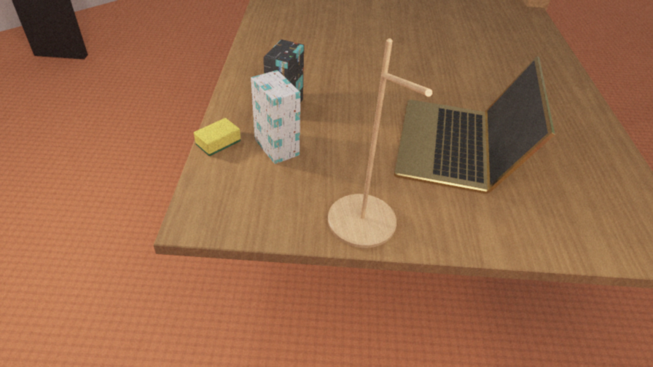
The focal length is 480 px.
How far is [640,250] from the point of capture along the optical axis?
94.8 cm

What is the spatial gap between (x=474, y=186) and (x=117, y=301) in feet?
3.862

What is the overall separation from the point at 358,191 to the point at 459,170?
0.782ft

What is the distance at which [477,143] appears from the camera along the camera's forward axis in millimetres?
1150

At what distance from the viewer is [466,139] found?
115.8 cm

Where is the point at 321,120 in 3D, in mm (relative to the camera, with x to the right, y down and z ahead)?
(-14, -158, 1205)

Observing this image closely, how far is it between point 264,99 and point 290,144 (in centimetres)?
12.2

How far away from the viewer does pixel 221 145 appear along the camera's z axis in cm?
109.2

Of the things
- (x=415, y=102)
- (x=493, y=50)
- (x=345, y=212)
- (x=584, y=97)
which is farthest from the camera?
(x=493, y=50)

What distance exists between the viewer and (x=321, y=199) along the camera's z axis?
3.294 feet

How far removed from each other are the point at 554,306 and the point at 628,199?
69.2 centimetres

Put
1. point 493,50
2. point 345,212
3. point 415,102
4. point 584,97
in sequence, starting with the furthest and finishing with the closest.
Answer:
point 493,50, point 584,97, point 415,102, point 345,212

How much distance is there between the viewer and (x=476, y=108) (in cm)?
128.1

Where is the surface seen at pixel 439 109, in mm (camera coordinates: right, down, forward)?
(293, -191, 1244)

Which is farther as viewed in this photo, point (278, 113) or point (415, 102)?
point (415, 102)

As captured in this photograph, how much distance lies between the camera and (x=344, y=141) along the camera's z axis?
1.149 m

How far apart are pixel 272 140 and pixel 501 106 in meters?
0.564

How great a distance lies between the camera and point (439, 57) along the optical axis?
146.9cm

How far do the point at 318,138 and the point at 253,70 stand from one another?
0.348 metres

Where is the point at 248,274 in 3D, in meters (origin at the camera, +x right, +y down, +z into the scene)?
(-0.267, 0.312, 1.654)

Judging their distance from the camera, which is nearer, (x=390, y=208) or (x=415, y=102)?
(x=390, y=208)

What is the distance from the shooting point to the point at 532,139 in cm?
95.9
